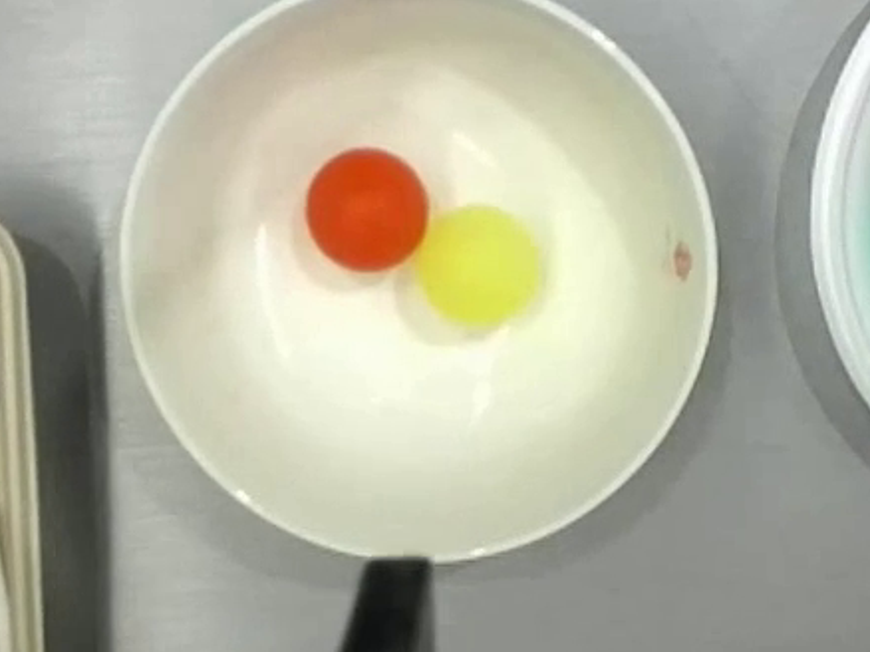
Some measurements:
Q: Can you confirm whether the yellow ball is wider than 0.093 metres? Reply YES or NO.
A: NO
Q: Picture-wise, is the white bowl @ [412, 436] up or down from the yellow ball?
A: Down
